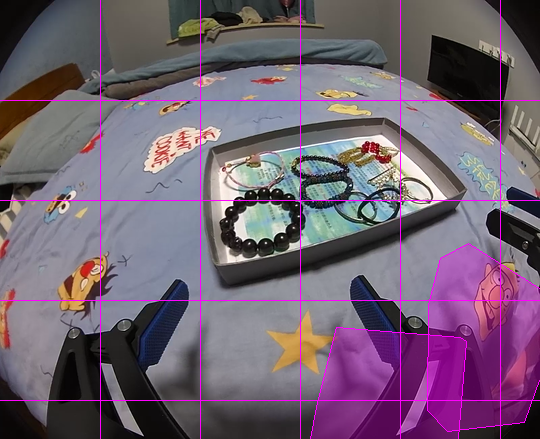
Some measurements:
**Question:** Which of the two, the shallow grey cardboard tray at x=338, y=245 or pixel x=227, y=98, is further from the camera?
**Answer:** Pixel x=227, y=98

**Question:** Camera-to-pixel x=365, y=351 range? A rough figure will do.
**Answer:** 5in

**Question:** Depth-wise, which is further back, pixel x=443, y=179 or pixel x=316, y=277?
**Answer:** Pixel x=443, y=179

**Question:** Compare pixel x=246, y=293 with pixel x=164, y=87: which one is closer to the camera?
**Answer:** Pixel x=246, y=293

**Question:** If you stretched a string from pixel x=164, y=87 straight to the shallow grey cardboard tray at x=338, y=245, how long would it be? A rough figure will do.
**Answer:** 43in

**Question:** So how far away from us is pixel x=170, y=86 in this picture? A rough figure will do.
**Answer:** 30in

